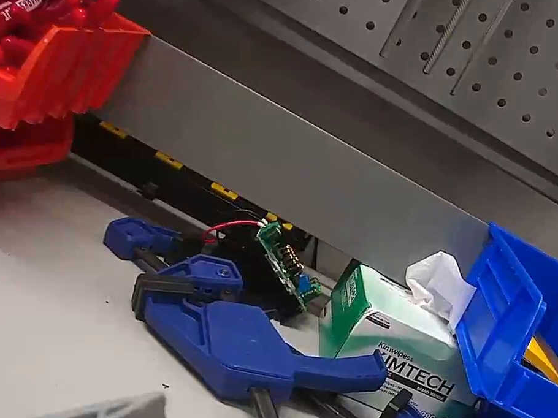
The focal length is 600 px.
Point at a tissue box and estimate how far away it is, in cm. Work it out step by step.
Pixel: (370, 312)
Edges: (372, 407), (428, 312)
Apparent size = √((428 - 372)² + (407 - 312)²) = 110 px
True size ≈ 8.4 cm
Distance from the camera = focal length × true size / apparent size = 600 × 8.4 / 110 = 45.8 cm
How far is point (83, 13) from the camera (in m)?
0.351
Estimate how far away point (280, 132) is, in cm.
47.8
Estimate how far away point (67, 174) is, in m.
0.542
